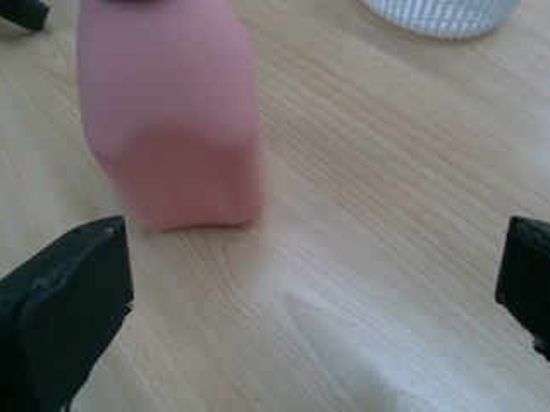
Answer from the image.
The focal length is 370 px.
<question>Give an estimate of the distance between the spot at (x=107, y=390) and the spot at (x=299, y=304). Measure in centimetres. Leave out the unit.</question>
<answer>8.7</answer>
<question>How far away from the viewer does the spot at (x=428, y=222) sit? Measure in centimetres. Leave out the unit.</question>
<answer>18.9</answer>
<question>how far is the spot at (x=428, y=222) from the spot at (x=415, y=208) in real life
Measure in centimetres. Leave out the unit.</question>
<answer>1.0</answer>
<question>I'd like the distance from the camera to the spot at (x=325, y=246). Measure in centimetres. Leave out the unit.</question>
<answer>18.3</answer>
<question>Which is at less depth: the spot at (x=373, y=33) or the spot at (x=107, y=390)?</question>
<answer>spot at (x=107, y=390)</answer>
